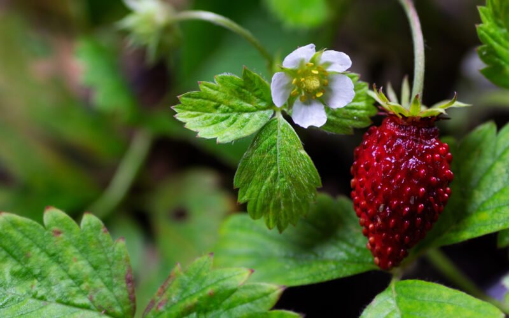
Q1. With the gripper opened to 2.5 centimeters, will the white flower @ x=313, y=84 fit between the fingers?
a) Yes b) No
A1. a)

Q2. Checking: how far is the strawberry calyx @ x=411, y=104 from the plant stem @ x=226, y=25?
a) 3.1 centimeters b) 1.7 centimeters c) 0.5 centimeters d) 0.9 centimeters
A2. a)

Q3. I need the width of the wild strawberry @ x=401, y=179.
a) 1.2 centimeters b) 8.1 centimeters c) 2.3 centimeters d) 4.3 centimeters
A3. a)

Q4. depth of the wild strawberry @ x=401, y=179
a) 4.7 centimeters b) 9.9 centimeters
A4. b)

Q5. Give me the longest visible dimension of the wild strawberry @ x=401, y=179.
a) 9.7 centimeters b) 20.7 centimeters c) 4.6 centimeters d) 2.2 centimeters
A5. d)

